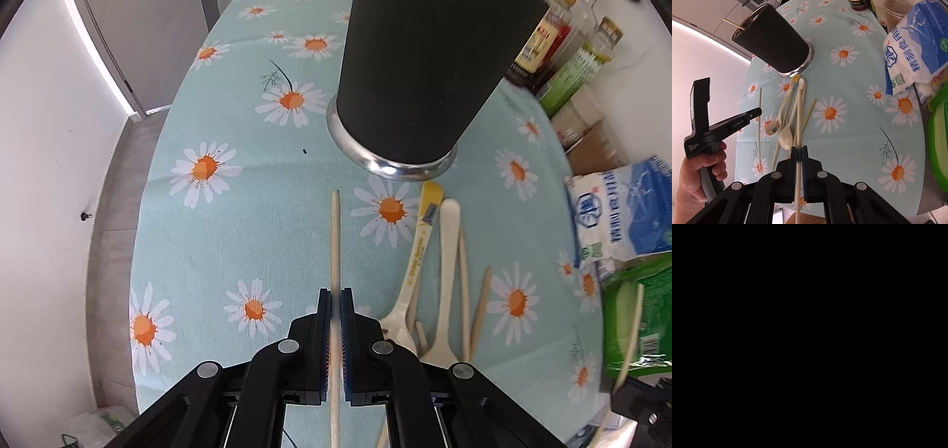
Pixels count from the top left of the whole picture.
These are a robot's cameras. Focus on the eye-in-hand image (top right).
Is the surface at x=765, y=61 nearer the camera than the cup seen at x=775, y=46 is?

no

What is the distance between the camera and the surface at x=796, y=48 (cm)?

25.0 centimeters

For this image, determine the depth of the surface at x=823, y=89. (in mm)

248 millimeters

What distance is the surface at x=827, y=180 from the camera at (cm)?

7.2 centimeters

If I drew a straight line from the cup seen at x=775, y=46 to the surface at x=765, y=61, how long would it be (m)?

0.054 meters

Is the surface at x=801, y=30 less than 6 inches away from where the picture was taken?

no

